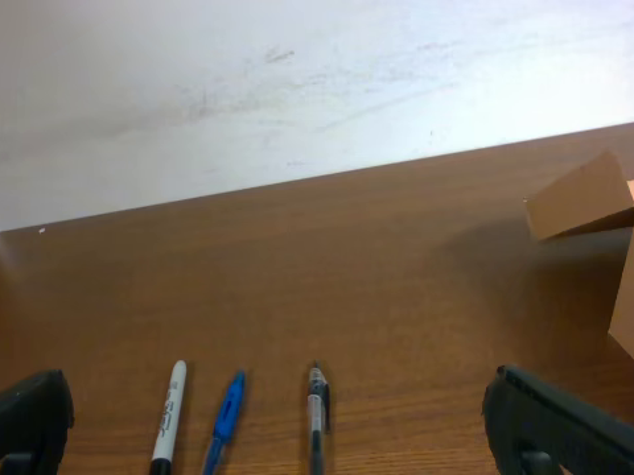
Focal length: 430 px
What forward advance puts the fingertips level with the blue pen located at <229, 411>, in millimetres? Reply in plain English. Only counting the approach direction, the blue pen located at <229, 411> is forward of the fingertip plane by 135 mm.
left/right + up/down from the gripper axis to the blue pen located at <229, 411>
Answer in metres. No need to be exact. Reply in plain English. The in-plane displacement from the gripper axis to the blue pen located at <229, 411> amounts to 0.04 m left and 0.16 m down.
